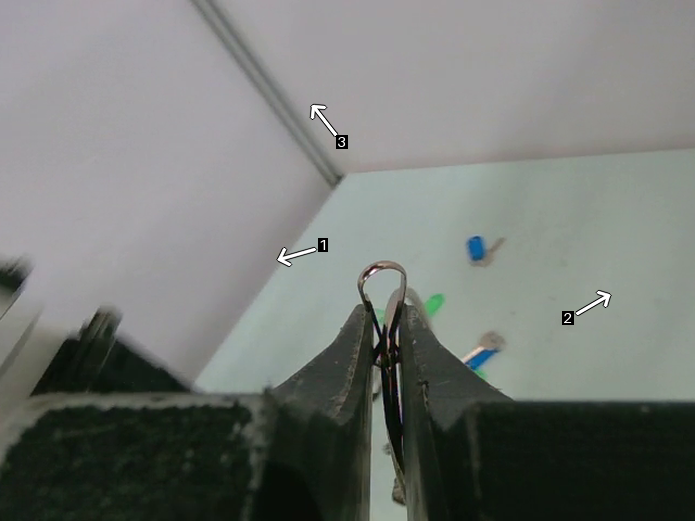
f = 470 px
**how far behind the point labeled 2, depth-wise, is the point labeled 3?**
around 41.3 centimetres

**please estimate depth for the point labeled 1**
around 96.8 centimetres

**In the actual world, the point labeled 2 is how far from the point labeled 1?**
around 64.6 centimetres

